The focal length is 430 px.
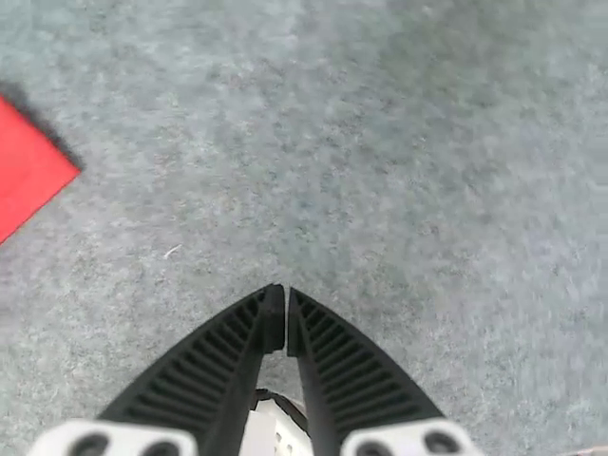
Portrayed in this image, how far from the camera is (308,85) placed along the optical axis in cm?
22.1

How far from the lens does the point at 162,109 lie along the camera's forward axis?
22.2 centimetres

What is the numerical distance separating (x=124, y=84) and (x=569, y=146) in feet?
0.78

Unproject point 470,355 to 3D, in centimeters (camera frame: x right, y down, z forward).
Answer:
(9.5, 7.7, 26.1)

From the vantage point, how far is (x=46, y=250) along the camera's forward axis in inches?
9.35

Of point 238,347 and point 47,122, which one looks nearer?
point 238,347

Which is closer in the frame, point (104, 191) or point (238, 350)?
point (238, 350)

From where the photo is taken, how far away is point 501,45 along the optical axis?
219 mm

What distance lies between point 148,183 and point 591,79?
240mm

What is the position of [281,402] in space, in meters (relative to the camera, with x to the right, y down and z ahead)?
(-0.019, 0.106, 0.263)

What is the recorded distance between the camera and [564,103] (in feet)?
0.74

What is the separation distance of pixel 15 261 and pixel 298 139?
17.1 cm

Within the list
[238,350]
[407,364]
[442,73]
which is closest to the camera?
[238,350]

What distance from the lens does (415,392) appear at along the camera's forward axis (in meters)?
0.09

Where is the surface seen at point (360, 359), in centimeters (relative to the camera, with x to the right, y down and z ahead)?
(1.1, 3.1, 10.0)

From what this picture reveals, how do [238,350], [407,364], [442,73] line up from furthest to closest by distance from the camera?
[407,364]
[442,73]
[238,350]

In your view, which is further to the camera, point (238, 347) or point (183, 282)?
point (183, 282)

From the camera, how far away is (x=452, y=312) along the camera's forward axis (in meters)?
0.25

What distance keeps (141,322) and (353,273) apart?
0.417 feet

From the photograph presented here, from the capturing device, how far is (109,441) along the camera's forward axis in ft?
0.23

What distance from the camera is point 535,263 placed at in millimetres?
249

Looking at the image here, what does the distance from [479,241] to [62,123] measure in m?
0.23

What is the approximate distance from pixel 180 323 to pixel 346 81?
6.46 inches
